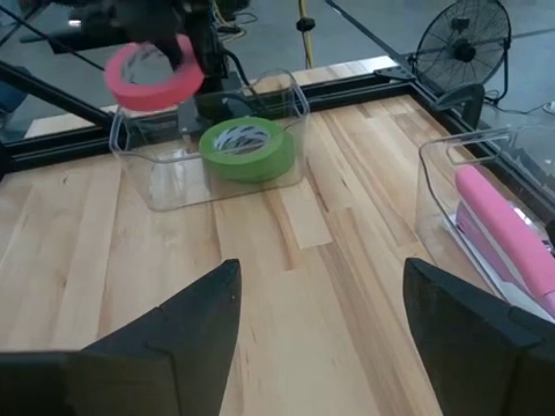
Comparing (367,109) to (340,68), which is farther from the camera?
(340,68)

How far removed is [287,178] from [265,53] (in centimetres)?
289.8

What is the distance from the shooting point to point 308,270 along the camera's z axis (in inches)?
16.68

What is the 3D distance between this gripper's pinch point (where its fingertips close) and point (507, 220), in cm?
31.9

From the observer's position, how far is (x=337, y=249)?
0.443 meters

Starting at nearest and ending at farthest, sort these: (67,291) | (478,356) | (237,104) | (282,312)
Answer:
1. (478,356)
2. (282,312)
3. (67,291)
4. (237,104)

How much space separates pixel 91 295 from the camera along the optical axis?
16.92 inches

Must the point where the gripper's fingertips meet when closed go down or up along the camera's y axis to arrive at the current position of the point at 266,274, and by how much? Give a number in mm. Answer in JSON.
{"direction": "down", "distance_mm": 56}

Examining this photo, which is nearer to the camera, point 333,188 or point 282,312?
point 282,312

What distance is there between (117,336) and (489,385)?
0.066 metres

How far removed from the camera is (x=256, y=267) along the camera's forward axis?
0.436 meters

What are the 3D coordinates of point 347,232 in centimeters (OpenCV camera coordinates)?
(8.7, 3.1, 46.0)

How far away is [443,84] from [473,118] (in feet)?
6.137

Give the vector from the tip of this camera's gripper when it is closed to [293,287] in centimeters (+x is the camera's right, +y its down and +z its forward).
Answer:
(0.3, 6.8, 30.1)

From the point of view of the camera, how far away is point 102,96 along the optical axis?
2652 millimetres

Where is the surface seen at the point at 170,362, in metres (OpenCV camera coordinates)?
(-0.016, 0.023, 0.056)

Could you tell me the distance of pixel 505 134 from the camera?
411mm

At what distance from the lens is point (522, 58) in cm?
269.9

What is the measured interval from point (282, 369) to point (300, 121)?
0.298 m

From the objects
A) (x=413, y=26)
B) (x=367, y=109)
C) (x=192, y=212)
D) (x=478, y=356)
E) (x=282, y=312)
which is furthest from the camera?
(x=413, y=26)

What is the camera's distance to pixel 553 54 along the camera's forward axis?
8.840ft

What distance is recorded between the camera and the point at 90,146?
642 mm

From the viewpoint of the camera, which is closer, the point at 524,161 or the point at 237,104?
the point at 524,161

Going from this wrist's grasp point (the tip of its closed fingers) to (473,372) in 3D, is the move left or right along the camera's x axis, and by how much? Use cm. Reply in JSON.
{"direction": "right", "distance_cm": 2.4}

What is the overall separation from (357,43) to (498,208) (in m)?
3.240

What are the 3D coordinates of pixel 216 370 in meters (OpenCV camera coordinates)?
(-0.013, 0.034, 0.079)

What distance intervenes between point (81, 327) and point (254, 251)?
7.98 inches
